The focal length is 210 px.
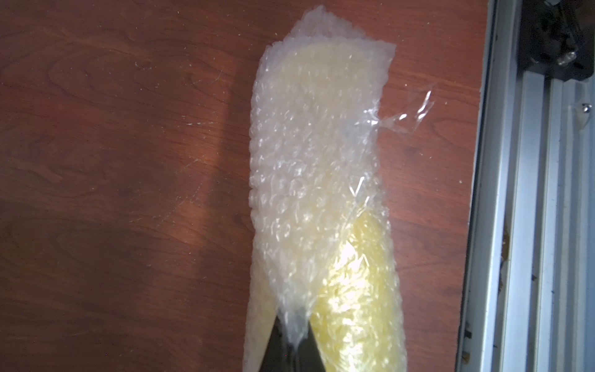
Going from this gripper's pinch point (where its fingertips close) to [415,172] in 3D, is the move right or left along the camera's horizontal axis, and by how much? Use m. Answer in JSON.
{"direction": "right", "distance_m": 0.112}

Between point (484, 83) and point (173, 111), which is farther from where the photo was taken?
point (484, 83)

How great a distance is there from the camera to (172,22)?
0.20 metres

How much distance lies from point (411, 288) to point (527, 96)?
219 millimetres

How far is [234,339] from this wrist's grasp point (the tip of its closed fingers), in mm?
101

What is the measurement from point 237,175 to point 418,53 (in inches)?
8.37

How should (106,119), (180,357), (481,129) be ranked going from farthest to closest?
(481,129), (106,119), (180,357)

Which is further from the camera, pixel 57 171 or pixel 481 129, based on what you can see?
pixel 481 129

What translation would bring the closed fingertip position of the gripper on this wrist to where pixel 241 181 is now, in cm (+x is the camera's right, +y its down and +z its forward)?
(-4.5, -5.7, 8.5)

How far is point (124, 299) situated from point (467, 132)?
330 millimetres

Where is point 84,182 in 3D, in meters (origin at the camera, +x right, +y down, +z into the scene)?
(-0.174, -0.006, 0.173)

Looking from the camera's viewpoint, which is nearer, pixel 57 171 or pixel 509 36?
pixel 57 171

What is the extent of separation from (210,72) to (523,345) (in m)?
0.35

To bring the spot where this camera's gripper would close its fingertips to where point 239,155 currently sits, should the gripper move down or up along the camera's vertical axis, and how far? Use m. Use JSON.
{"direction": "up", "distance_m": 0.079}

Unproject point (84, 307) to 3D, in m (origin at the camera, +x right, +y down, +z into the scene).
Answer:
(-0.161, 0.084, 0.160)

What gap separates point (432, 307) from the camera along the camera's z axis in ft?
0.58

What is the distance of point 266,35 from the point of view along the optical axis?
0.662 ft

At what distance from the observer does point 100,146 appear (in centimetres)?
17.8

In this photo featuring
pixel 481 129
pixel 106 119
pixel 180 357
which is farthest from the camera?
pixel 481 129

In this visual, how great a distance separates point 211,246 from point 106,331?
0.10 metres

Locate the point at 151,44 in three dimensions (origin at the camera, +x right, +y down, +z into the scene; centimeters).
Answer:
(-13.2, -12.7, 19.4)

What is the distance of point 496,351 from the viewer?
0.577 feet

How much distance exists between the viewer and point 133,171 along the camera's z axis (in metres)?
0.18

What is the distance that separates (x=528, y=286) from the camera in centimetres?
18.3

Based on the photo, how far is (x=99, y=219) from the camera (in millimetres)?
170

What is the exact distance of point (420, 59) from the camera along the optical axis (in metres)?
0.21

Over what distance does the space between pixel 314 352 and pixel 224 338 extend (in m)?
0.13
